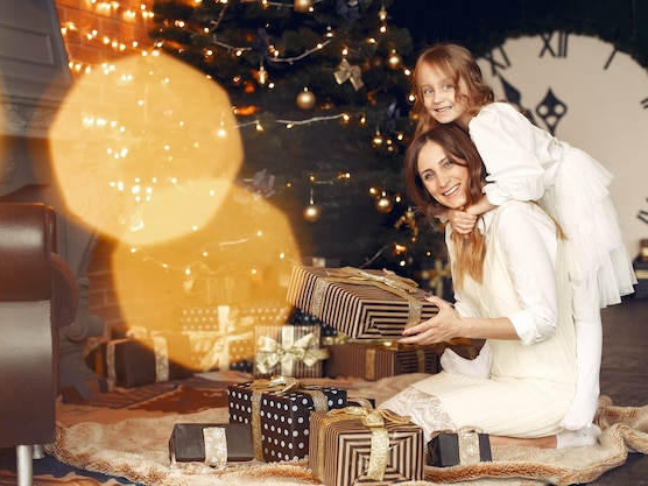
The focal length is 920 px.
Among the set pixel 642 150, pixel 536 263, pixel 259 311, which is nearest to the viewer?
pixel 536 263

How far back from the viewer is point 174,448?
2.34 m

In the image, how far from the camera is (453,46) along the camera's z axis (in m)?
2.68

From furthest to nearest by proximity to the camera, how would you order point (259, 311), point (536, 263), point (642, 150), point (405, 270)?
point (642, 150), point (405, 270), point (259, 311), point (536, 263)

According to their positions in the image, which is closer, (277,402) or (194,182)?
(277,402)

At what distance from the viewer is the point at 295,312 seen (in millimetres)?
4026

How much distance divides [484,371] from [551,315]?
1.24 ft

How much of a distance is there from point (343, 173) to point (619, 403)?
1536 millimetres

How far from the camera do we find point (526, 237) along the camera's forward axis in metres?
2.28

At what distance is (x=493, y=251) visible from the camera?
2.40m

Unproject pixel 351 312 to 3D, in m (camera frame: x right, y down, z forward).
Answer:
(0.07, 0.17, 2.26)

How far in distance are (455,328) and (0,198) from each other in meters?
1.99

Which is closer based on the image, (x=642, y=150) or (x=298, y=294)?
(x=298, y=294)

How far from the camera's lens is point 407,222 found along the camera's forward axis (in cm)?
442

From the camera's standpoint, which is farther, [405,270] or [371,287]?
[405,270]

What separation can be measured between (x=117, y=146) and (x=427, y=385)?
2110 mm

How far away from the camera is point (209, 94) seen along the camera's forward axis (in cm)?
417

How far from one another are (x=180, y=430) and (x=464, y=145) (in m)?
1.04

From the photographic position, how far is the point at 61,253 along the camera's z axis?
3.73 metres

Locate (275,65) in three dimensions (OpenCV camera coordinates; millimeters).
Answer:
(-221, -809, 4217)

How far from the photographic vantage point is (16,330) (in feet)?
6.97

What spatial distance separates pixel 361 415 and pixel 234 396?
1.69ft

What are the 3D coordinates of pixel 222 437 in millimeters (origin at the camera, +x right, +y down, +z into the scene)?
(-260, 497, 2355)
